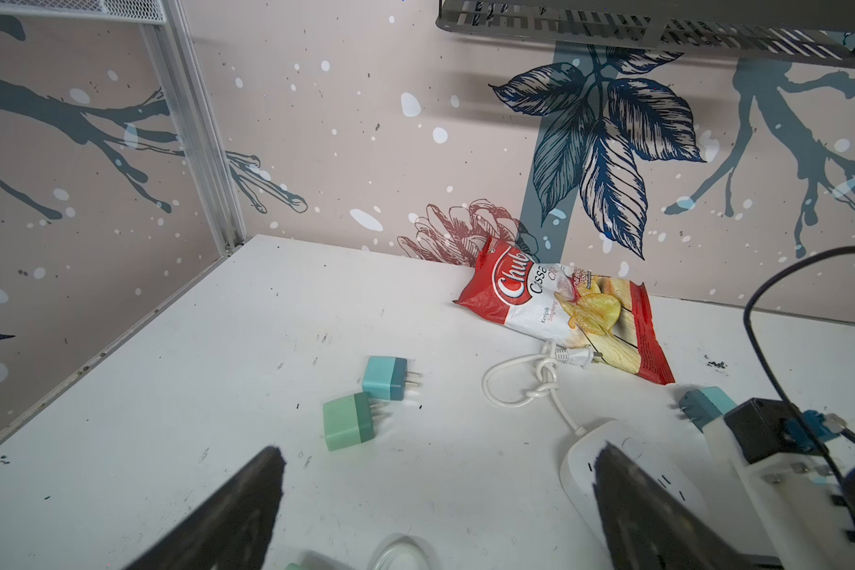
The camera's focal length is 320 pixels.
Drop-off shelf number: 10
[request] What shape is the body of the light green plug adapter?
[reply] Cube
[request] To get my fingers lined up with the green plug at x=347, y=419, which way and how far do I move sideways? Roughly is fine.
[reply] left 8 centimetres
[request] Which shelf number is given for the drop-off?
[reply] Shelf 10
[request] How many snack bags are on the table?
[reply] One bag
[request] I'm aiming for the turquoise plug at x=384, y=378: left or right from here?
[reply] left
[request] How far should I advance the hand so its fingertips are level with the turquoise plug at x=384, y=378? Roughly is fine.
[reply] about 21 centimetres
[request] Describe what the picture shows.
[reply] A white tabletop holds a red, white and yellow snack bag, some small green and blue plug adapters, and a white power strip with a knotted cord, in front of a wall with leaf and branch patterns.
